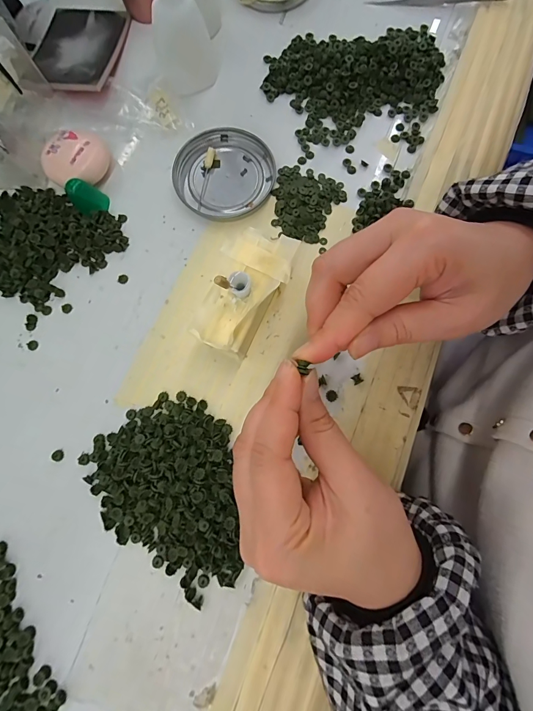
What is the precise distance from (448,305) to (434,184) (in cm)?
15.6

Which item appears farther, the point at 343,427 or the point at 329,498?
the point at 343,427

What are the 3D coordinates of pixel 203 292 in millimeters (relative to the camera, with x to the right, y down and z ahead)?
(-47, -50, 267)

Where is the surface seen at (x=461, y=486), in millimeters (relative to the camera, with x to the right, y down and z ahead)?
(157, 101, 291)

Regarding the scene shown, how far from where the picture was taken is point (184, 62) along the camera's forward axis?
26.2 cm

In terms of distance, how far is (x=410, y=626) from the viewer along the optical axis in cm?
16.8

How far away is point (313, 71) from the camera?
0.887ft

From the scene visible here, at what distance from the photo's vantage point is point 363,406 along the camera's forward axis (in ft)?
0.82

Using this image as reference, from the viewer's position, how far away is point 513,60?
10.88 inches

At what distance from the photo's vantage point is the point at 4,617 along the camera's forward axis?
0.25 metres

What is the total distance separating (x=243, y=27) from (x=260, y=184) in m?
0.17

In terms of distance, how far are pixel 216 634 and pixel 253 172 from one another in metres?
0.32

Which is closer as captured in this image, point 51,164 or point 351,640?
point 351,640

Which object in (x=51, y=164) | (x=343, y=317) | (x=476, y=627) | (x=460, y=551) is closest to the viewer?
(x=343, y=317)

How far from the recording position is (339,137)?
0.895 feet

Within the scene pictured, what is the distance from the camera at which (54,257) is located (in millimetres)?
269

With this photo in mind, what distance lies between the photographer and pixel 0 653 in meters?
0.24

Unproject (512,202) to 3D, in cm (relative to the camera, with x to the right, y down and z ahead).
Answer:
(13.7, -8.6, 18.1)

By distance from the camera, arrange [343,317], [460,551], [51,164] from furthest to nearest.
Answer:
1. [51,164]
2. [460,551]
3. [343,317]

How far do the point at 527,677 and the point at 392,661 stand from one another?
0.09 meters

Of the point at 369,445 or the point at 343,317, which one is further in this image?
the point at 369,445

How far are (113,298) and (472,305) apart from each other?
9.41 inches

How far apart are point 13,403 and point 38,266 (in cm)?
9.9
